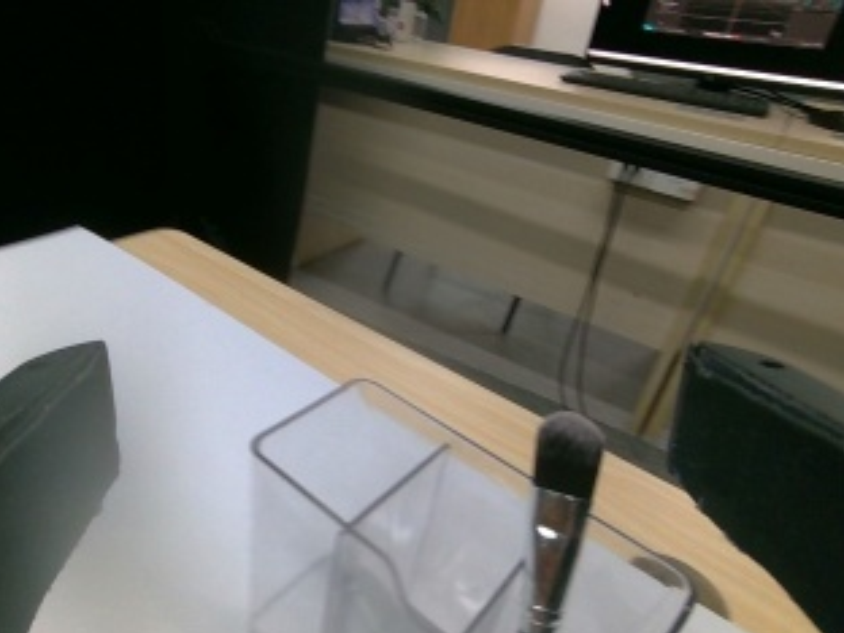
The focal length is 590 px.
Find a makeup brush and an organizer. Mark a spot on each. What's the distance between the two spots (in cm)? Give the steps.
Makeup brush: pixel (569, 439), depth ~ 18.1 cm
Organizer: pixel (390, 507), depth ~ 19.2 cm
Gap across the image ~ 5.9 cm
Depth gap = 19.2 - 18.1 = 1.1 cm
Total distance = sqrt(gap across the image**2 + depth gap**2) = sqrt(5.9**2 + 1.1**2) = 6.0 cm
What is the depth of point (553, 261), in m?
1.395
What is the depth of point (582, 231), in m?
1.327
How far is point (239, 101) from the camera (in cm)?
131.4
